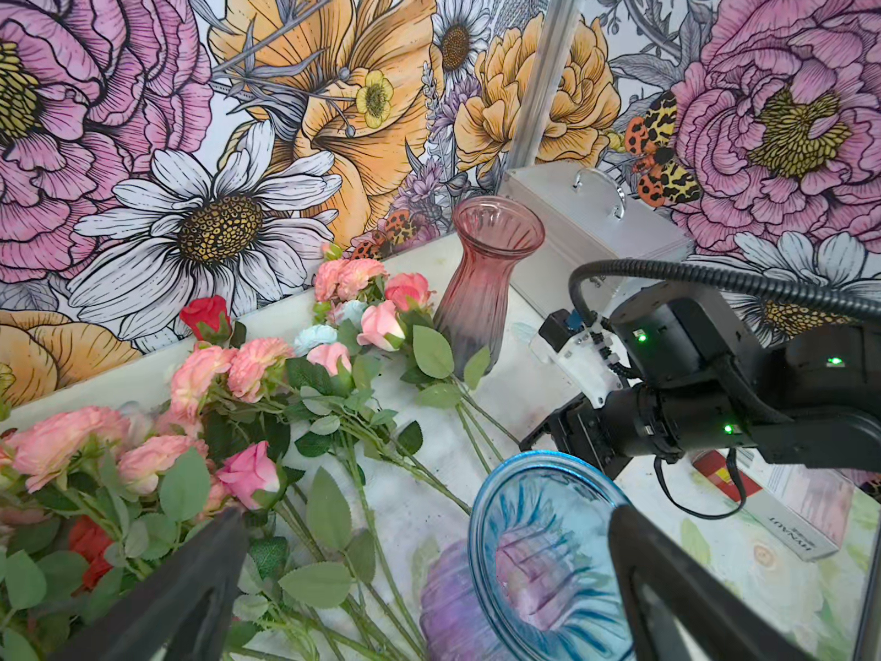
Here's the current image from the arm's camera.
[request] If x-coordinates increased from the right edge toward the left edge, would the pink vase near (x=500, y=228) have a lower x-coordinate than the leaf near (x=316, y=584)? Format: JSON
[reply] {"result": "yes"}
[request] To make the leaf near (x=316, y=584) bump the pink vase near (x=500, y=228) by a sideways shove, should the shove go rightward or leftward, as the camera sees it? Format: JSON
[reply] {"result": "rightward"}
